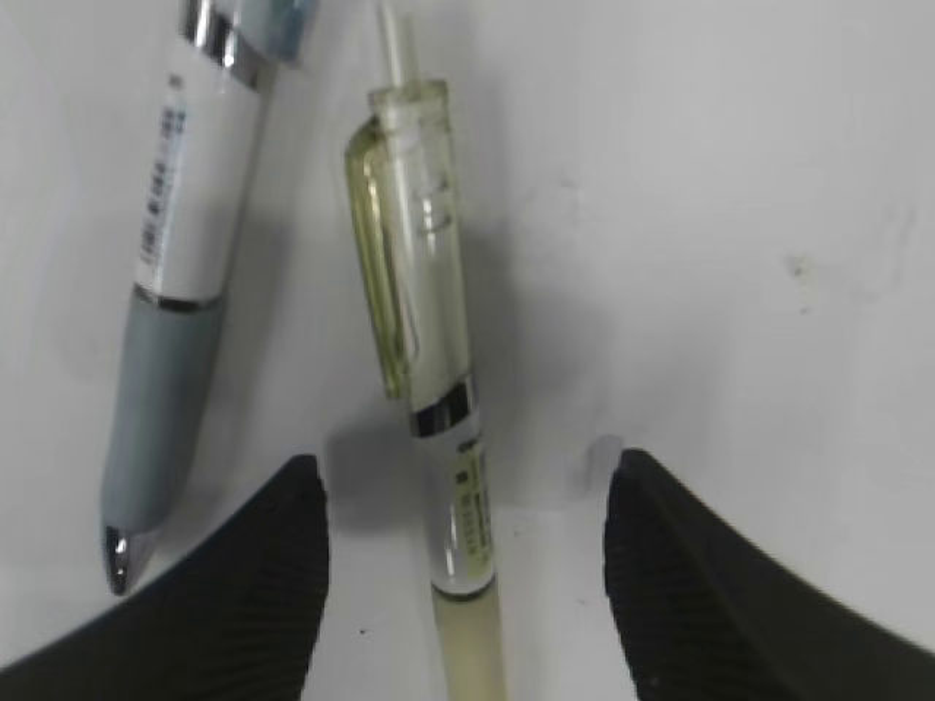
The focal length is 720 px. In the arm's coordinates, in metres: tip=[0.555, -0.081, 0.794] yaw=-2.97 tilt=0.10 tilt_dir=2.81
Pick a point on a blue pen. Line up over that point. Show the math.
Blue pen: at (176, 294)
Spot straight below the gripper: (463, 473)
Offset right in the picture ≈ -0.039 m
Offset up in the picture ≈ 0.036 m
Picture right, in the arm's axes = (cos(yaw), sin(yaw)) = (cos(-2.97), sin(-2.97)) = (-0.985, -0.171)
Picture up, in the arm's axes = (-sin(yaw), cos(yaw)) = (0.171, -0.985)
Move = offset right × picture right + offset up × picture up = -0.039 × (-0.985, -0.171) + 0.036 × (0.171, -0.985) = (0.045, -0.029) m
Goal = tip + move = (0.555, -0.081) + (0.045, -0.029) = (0.600, -0.110) m
Length of the move = √(0.045² + (-0.029)²) = 0.054 m
Lined up to begin with (within 0.02 m)? 0.054 ≥ 0.02, so no
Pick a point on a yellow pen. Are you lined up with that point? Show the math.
Yellow pen: at (439, 440)
Spot straight below the gripper: (463, 473)
Offset right in the picture ≈ -0.005 m
Offset up in the picture ≈ 0.013 m
Picture right, in the arm's axes = (cos(yaw), sin(yaw)) = (cos(-2.97), sin(-2.97)) = (-0.985, -0.171)
Picture up, in the arm's axes = (-sin(yaw), cos(yaw)) = (0.171, -0.985)
Move = offset right × picture right + offset up × picture up = -0.005 × (-0.985, -0.171) + 0.013 × (0.171, -0.985) = (0.007, -0.012) m
Goal = tip + move = (0.555, -0.081) + (0.007, -0.012) = (0.562, -0.093) m
Length of the move = √(0.007² + (-0.012)²) = 0.014 m
Lined up (within 0.02 m)? 0.014 < 0.02, so yes
